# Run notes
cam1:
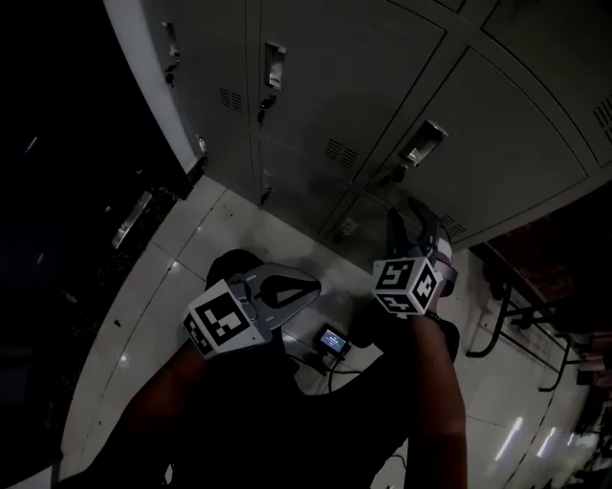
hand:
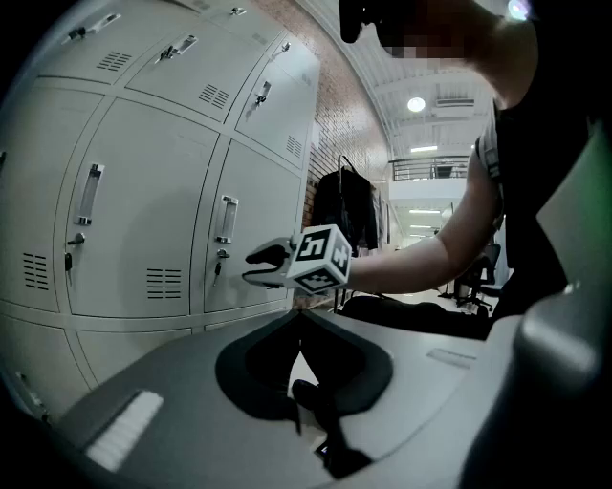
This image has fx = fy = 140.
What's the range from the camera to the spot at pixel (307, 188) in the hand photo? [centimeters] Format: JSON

{"estimate_cm": 122.8}

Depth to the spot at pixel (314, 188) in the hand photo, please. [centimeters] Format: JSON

{"estimate_cm": 129.8}

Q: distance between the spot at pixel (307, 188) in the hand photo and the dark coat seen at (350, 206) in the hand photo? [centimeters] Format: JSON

{"estimate_cm": 42.8}

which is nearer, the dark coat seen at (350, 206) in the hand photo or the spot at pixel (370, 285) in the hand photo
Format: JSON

{"estimate": "spot at pixel (370, 285) in the hand photo"}

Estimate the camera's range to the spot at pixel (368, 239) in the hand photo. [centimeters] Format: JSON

{"estimate_cm": 103.8}

